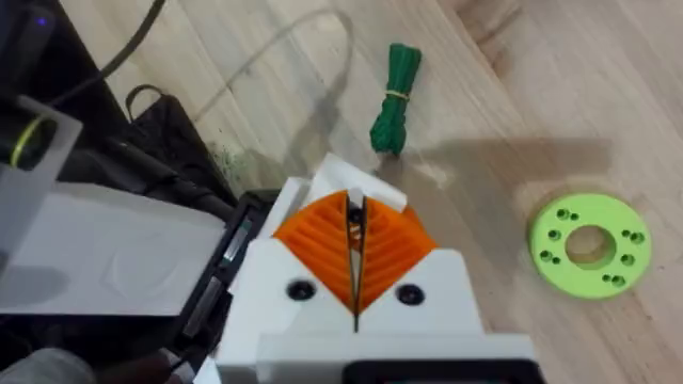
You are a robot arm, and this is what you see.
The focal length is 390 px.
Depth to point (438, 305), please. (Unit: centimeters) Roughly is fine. Close to 11 centimeters.
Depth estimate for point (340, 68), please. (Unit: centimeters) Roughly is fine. Depth: 37 centimeters.
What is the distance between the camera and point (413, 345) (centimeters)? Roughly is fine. Roughly 10 centimeters.
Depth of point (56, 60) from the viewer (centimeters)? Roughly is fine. Somewhere near 45 centimeters.
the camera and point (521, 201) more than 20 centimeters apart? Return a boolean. True
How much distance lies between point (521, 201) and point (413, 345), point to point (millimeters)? Estimated: 270 millimeters.
